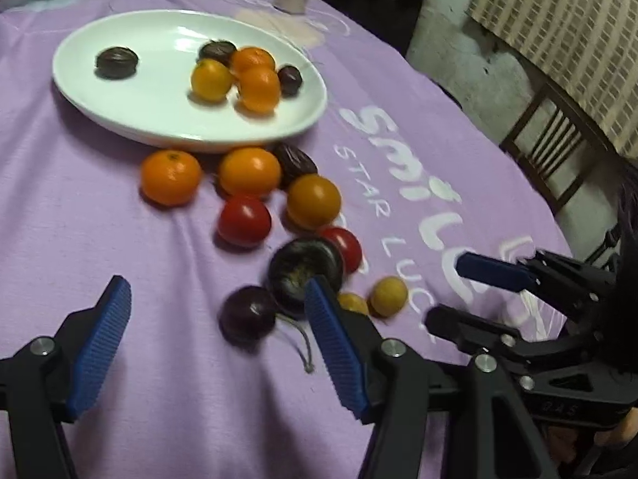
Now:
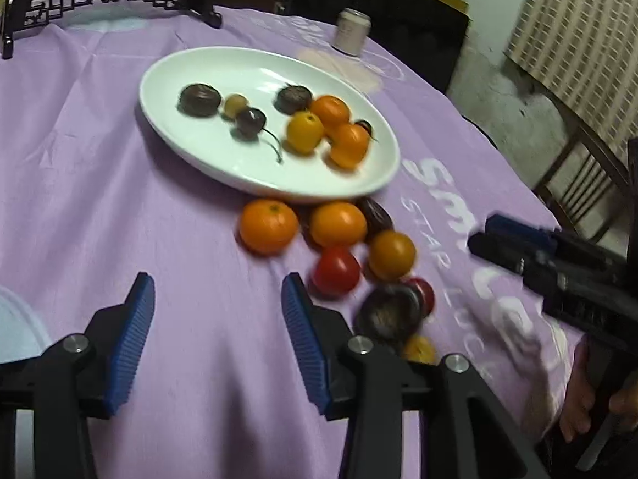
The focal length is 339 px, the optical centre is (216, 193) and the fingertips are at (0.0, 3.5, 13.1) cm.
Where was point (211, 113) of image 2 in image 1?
[127, 74]
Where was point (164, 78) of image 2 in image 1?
[81, 46]
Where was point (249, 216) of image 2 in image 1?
[148, 168]
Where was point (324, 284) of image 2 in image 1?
[230, 234]
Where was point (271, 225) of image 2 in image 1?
[169, 174]
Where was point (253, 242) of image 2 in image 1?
[153, 194]
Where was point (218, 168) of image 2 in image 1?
[125, 125]
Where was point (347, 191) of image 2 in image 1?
[259, 136]
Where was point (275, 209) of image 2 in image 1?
[174, 157]
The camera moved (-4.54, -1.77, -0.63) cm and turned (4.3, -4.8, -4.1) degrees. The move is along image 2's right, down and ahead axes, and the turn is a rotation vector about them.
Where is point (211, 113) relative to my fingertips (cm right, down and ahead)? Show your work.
Same point in image 1: (127, 74)
Lens distortion: too large to triangulate
Depth by eye ≈ 31.7 cm
Right of the camera ≈ -0.5 cm
Down from the camera ≈ -7.7 cm
Offset = (right, down, depth) - fingertips = (-0.5, -7.7, 31.7) - (0.0, 3.5, 13.1) = (-0.5, -11.2, 18.6) cm
Would closing now pinch that exact spot? no
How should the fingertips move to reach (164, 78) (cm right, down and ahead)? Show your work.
Same point in image 1: (81, 46)
Lens distortion: too large to triangulate
Depth by eye ≈ 32.4 cm
Right of the camera ≈ -5.3 cm
Down from the camera ≈ -11.5 cm
Offset = (right, down, depth) - fingertips = (-5.3, -11.5, 32.4) - (0.0, 3.5, 13.1) = (-5.3, -15.0, 19.3) cm
Would closing now pinch that exact spot? no
